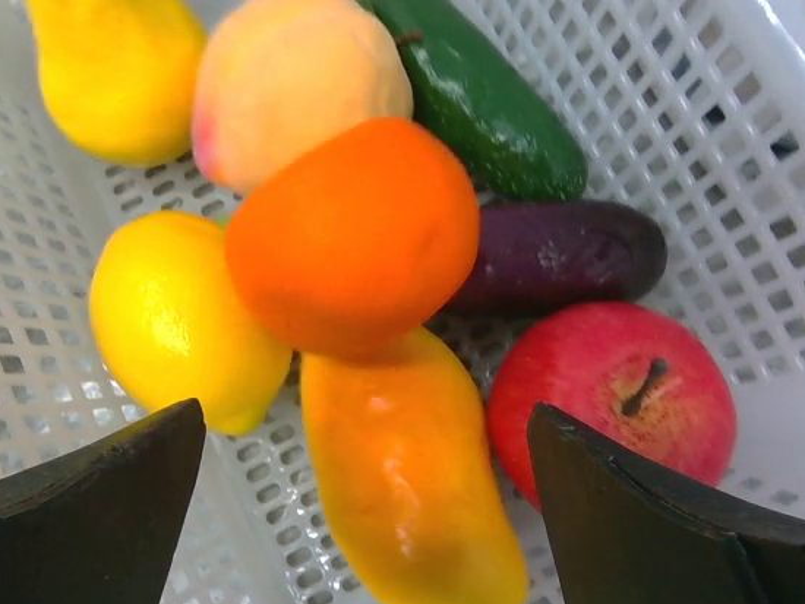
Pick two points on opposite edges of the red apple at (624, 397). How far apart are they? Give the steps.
Actual span: about 7.5 cm
Edges: (488, 415), (726, 385)
Span in pixels = sqrt((726 - 488)^2 + (415 - 385)^2) = 240 px
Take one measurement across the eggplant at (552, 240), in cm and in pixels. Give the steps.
Actual span: about 3.9 cm
Edges: (550, 202), (556, 309)
Span in pixels = sqrt((556 - 550)^2 + (309 - 202)^2) = 107 px
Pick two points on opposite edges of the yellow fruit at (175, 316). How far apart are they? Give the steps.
Actual span: about 8.2 cm
Edges: (123, 227), (242, 432)
Span in pixels = sqrt((242 - 123)^2 + (432 - 227)^2) = 237 px
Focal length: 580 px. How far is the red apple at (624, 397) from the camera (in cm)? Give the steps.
Depth = focal length * actual span / span in pixels = 580 * 7.5 / 240 = 18.1 cm
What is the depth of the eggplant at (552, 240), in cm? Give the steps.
Depth = focal length * actual span / span in pixels = 580 * 3.9 / 107 = 21.1 cm
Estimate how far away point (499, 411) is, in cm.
19.5
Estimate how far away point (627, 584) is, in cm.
9.1
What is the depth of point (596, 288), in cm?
20.3
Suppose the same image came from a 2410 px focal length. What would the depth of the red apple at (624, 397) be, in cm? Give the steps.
Depth = focal length * actual span / span in pixels = 2410 * 7.5 / 240 = 75.3 cm
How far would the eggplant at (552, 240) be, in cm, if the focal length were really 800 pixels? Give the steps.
Depth = focal length * actual span / span in pixels = 800 * 3.9 / 107 = 29.2 cm
